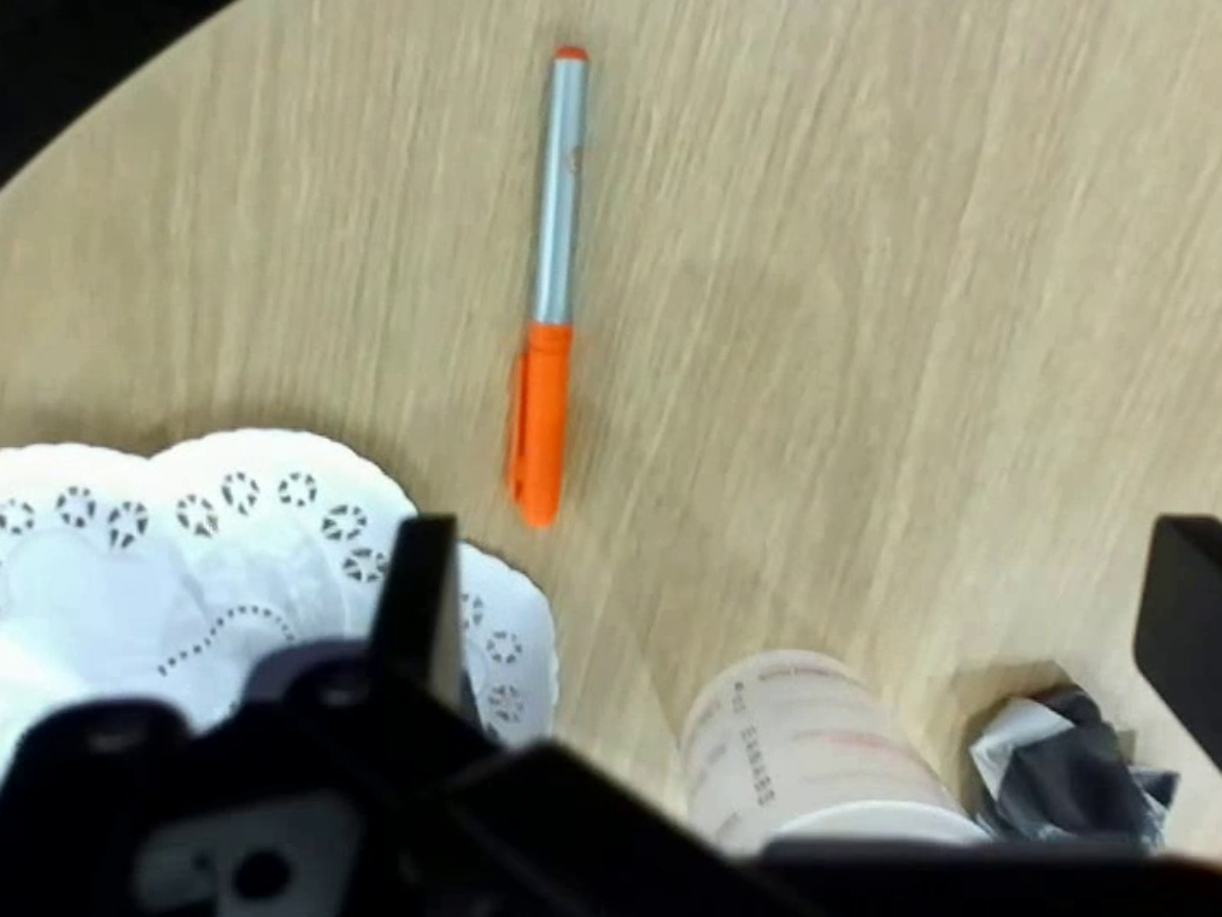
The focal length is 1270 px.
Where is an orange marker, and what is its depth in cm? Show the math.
Position in the image: (544, 360)
Opposite edges: (530, 523), (564, 48)
Apparent size = √((564 − 530)² + (523 − 48)²) = 476 px
Physical size ≈ 14.2 cm
Depth = focal length × physical size ÷ apparent size = 1270 × 14.2 ÷ 476 = 37.9 cm
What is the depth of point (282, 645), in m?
0.40
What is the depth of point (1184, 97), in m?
0.37
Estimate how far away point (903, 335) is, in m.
0.39
